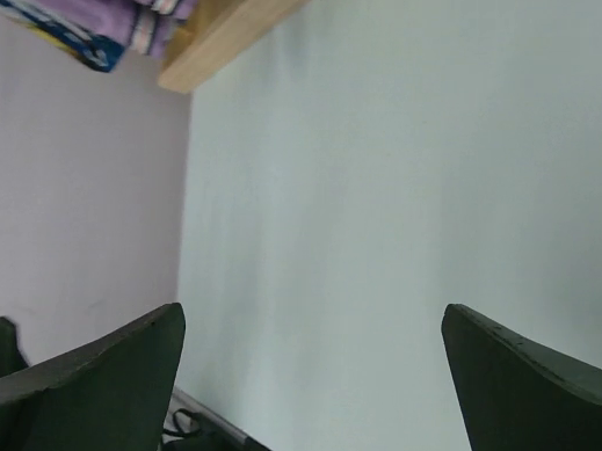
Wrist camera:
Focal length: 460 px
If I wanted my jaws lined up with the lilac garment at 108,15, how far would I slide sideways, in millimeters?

left by 171mm

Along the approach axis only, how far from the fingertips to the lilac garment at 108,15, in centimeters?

about 31.2cm

